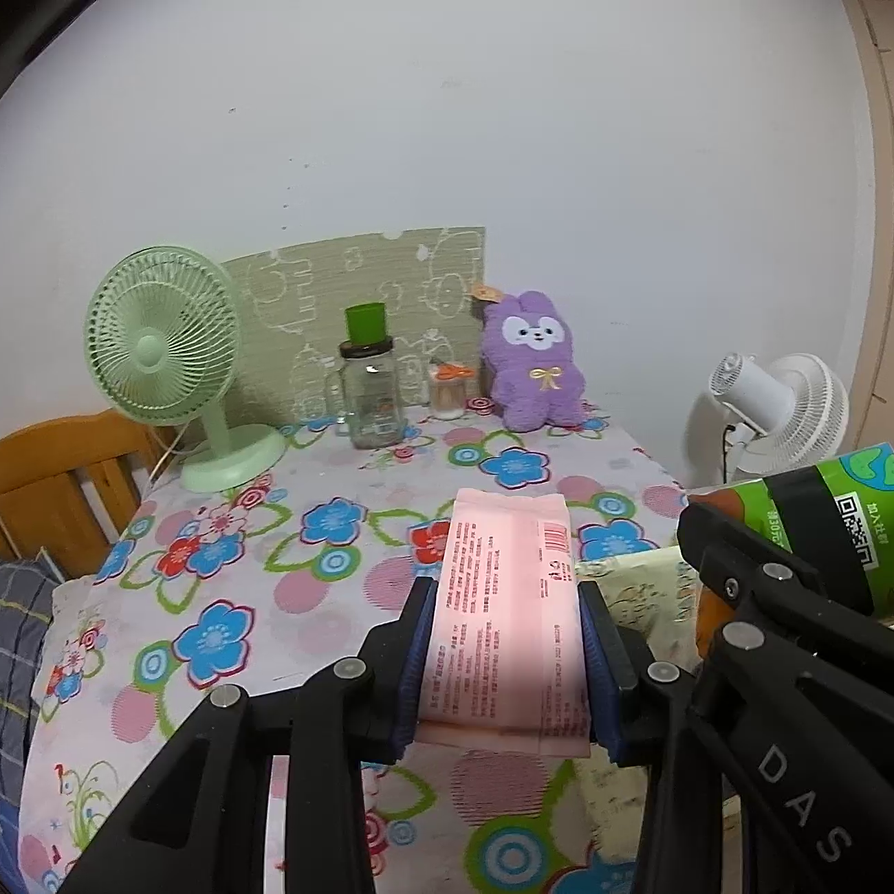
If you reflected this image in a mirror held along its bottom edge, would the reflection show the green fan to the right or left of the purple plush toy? left
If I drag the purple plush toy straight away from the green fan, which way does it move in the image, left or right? right
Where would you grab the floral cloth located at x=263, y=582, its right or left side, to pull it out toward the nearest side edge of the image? left
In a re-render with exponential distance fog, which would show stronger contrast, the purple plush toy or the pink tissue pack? the pink tissue pack
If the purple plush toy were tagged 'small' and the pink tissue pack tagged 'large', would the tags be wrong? yes
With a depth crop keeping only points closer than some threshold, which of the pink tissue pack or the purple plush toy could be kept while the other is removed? the pink tissue pack
